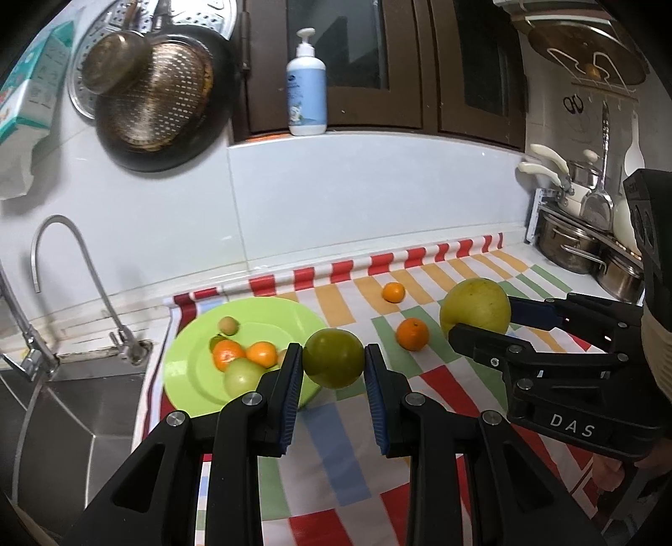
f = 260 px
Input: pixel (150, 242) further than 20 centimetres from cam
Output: yes
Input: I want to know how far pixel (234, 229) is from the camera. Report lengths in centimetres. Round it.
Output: Looks like 37 centimetres.
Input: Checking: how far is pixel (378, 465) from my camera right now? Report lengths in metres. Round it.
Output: Maybe 0.19 metres.
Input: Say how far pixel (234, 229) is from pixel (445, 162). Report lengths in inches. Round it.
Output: About 16 inches.
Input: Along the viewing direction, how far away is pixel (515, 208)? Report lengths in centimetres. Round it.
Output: Roughly 53 centimetres from the viewpoint.
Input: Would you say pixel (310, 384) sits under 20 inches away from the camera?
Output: yes
